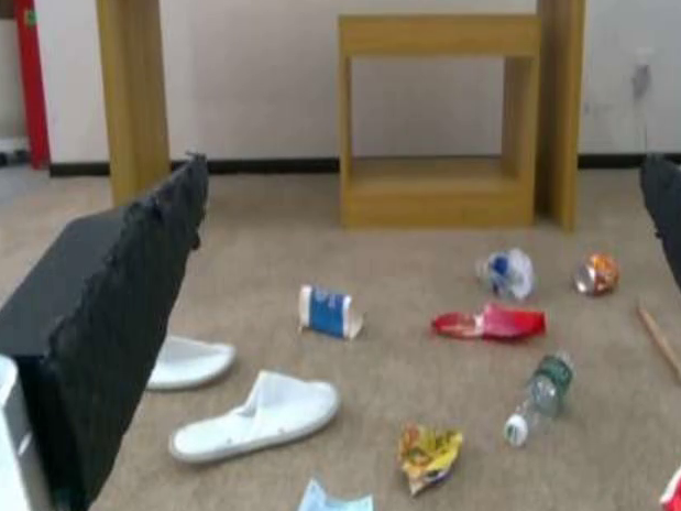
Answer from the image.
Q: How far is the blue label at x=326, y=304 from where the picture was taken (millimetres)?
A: Looks like 1085 mm.
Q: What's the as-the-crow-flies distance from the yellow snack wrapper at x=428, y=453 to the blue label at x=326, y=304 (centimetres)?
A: Roughly 38.0 cm.
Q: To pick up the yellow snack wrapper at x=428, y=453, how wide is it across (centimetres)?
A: I'd put it at 7.5 cm.
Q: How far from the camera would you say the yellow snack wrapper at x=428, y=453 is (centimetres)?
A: I'd say 76.8 cm.
